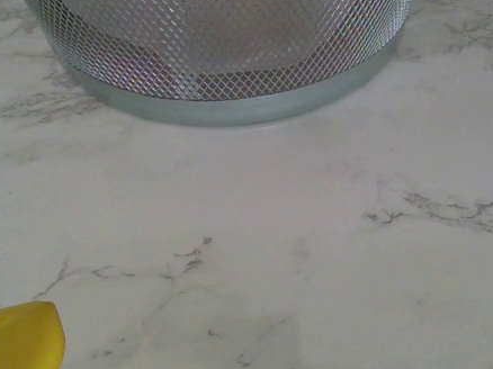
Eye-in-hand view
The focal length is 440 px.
**Question:** Is the grey bin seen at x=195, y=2 less than 9 cm from where the fingers end?
**Answer:** No

